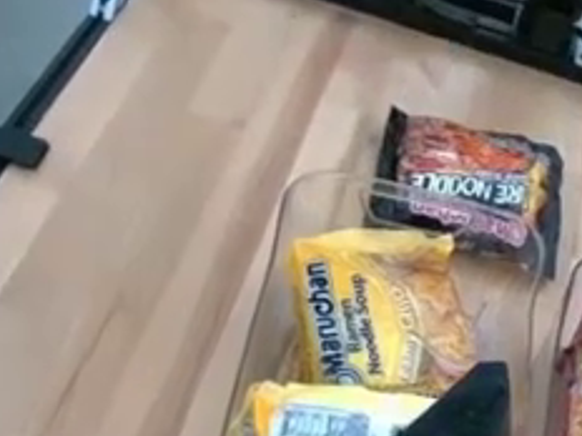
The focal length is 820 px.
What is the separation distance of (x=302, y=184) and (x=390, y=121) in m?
0.09

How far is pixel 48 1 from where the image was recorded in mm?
1964

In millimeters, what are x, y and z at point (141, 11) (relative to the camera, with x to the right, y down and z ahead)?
(-120, -176, 747)

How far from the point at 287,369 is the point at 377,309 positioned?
8.4 centimetres

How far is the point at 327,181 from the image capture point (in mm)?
648

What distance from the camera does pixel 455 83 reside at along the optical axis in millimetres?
732

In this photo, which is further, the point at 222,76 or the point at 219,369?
the point at 222,76

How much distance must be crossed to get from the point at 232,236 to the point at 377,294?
0.14 meters

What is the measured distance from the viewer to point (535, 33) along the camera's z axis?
73.3cm

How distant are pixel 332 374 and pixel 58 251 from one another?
22.4 cm

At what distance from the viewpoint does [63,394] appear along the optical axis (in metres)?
0.53

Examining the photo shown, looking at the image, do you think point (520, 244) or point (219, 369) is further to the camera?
point (520, 244)

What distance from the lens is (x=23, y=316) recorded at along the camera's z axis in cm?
56.3

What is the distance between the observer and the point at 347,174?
65.4cm

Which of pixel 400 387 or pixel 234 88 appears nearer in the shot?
pixel 400 387

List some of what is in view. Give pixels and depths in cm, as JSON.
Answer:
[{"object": "loose dark packet", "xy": [470, 181], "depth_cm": 62.0}]

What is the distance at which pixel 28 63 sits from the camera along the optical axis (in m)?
1.84

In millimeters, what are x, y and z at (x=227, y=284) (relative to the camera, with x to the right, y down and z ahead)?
(-41, 47, 588)
